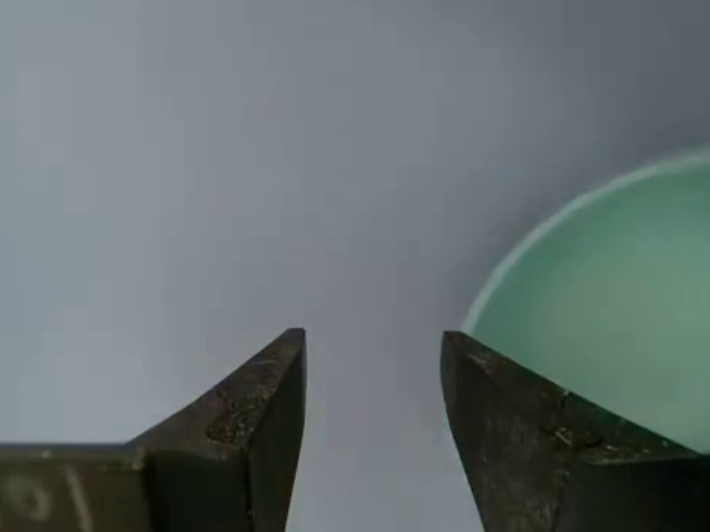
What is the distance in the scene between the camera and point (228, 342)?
0.204 metres

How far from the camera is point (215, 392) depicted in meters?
0.073

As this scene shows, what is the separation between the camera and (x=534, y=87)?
166 millimetres

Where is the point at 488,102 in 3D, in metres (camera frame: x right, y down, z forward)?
(0.046, -0.057, 0.170)

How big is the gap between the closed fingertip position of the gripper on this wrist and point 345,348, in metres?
0.088

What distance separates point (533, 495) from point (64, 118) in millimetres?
221

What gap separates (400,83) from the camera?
173mm

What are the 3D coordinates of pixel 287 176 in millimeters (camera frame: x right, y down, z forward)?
(-27, -35, 186)

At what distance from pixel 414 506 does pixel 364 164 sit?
0.466ft

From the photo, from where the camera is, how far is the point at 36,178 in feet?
0.673

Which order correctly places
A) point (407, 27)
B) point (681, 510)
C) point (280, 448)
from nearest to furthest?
point (681, 510) < point (280, 448) < point (407, 27)

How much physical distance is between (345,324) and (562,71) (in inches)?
4.70

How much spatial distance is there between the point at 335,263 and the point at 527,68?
97mm

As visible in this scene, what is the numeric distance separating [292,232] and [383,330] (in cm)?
5.3

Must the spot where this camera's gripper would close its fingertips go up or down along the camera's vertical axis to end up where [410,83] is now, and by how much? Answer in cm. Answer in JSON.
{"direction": "up", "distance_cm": 8.4}

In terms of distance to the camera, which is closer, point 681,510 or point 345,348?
point 681,510

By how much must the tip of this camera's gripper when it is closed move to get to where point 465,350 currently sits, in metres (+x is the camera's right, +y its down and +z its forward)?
(0.016, -0.003, -0.018)

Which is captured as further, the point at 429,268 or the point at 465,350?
the point at 429,268

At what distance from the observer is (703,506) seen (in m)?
0.040

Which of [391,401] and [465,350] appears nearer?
[465,350]

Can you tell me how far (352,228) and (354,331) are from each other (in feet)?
0.138

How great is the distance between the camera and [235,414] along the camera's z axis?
66 millimetres

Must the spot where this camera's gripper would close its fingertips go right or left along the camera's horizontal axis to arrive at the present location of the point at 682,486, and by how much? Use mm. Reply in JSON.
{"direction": "right", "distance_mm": 24}

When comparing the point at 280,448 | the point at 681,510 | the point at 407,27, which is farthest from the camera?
the point at 407,27

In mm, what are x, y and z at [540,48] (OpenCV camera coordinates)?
(62, -73, 163)

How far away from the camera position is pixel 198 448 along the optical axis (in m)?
0.057

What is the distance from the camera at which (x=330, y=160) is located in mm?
182
